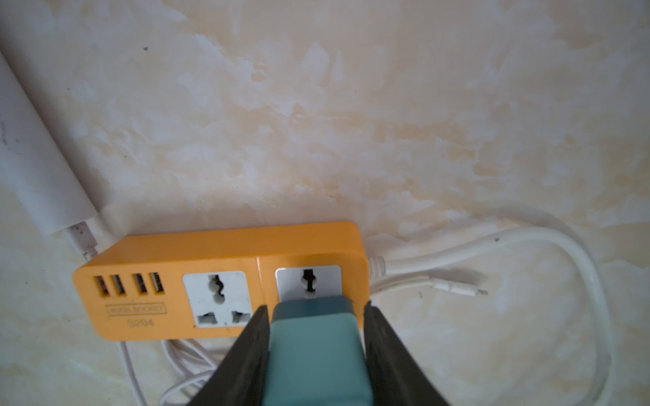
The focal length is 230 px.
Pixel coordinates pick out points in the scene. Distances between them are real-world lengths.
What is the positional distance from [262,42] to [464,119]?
11.1 cm

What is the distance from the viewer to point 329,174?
0.13 m

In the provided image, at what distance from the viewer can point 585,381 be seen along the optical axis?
0.17m

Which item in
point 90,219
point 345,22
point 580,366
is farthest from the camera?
point 580,366

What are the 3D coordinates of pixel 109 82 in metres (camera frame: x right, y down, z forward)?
(-0.110, -0.055, 0.119)

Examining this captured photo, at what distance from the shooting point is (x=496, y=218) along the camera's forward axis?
134 mm

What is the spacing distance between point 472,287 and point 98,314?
0.22 m

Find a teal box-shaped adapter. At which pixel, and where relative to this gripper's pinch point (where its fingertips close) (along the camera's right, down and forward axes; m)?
(316, 344), offset (-0.001, -0.002, -0.016)

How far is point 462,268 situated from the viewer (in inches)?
5.65

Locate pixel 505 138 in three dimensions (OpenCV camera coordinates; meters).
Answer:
(0.102, -0.028, 0.122)

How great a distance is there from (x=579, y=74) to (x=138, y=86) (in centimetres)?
22.6

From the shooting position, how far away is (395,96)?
11.8 centimetres

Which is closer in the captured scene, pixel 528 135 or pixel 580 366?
pixel 528 135

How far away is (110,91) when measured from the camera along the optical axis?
0.12m

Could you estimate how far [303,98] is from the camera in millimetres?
119

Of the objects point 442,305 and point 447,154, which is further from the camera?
point 442,305

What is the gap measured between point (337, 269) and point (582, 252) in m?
0.15

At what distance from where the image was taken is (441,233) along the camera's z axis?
0.14m
